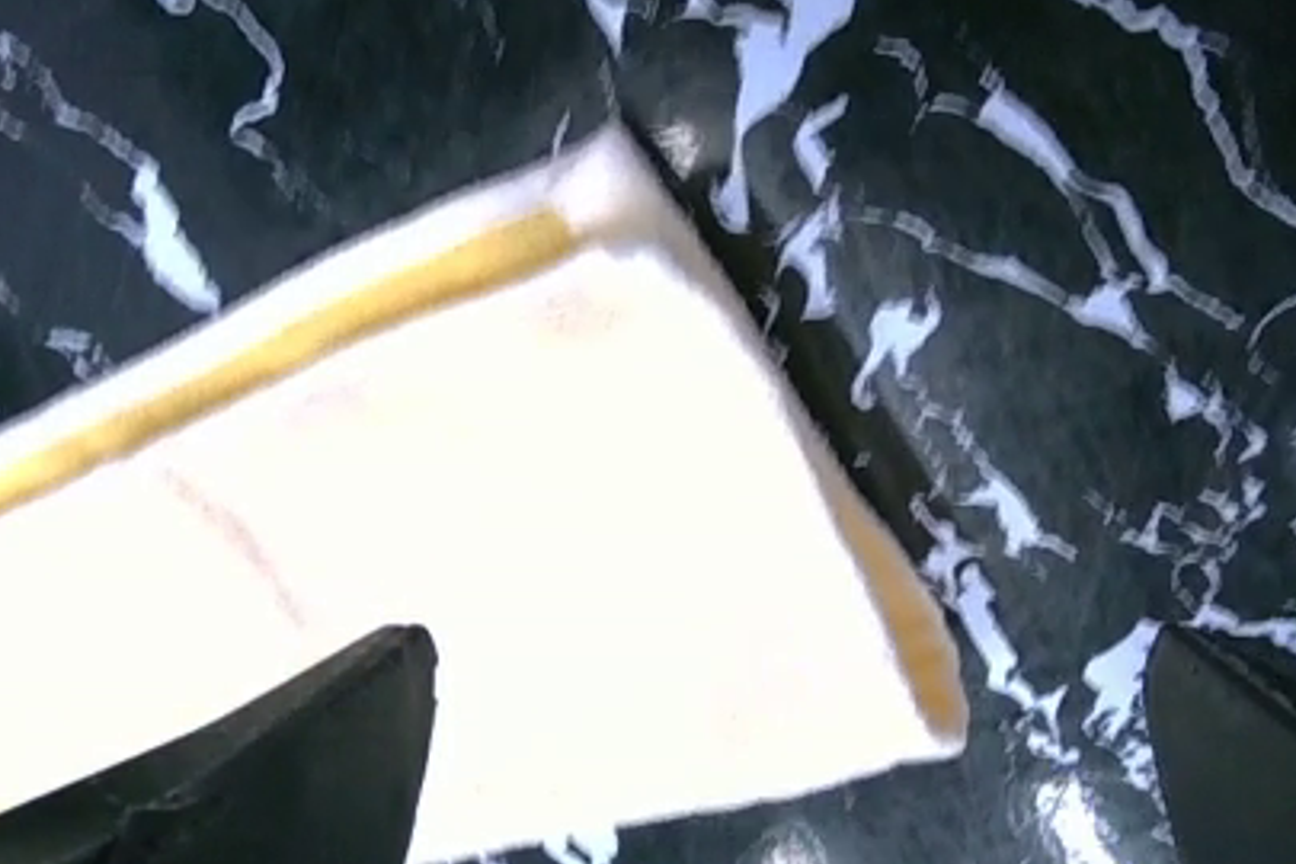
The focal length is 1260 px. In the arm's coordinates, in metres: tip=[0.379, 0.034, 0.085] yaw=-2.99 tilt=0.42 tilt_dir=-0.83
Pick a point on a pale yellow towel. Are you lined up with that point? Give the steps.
Pale yellow towel: pixel (507, 427)
Where the gripper would land: (897, 384)
Gap right in the picture ≈ -0.068 m
Gap up in the picture ≈ -0.011 m
Picture right, in the arm's axes = (cos(yaw), sin(yaw)) = (cos(-2.99), sin(-2.99)) = (-0.989, -0.151)
Picture up, in the arm's axes = (-sin(yaw), cos(yaw)) = (0.151, -0.989)
Move = gap right · picture right + gap up · picture up = -0.068 · (-0.989, -0.151) + (-0.011) · (0.151, -0.989) = (0.066, 0.021) m
New position = tip + move = (0.379, 0.034) + (0.066, 0.021) = (0.445, 0.055) m
Distance to move = √(0.066² + 0.021²) = 0.069 m
Lined up (within 0.02 m)? 0.069 ≥ 0.02, so no
